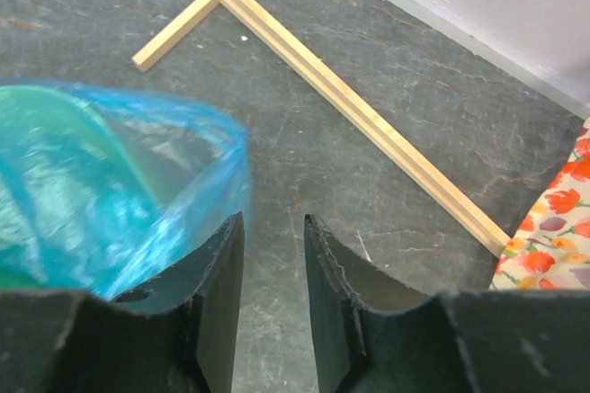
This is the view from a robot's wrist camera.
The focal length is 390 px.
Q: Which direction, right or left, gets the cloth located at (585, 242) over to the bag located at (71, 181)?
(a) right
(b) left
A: (b)
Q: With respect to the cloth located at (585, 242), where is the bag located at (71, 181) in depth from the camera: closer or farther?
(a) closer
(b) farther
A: (a)
